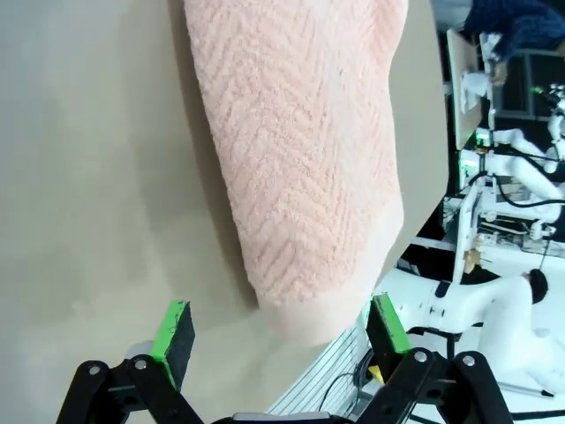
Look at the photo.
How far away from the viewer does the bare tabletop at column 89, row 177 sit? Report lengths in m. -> Depth: 0.139 m.
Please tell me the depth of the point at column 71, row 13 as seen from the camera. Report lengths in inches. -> The depth is 4.4 in.
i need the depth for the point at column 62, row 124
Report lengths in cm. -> Around 12.3 cm.
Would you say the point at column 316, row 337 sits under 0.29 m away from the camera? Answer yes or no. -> yes
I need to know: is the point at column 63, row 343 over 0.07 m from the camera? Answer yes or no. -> yes
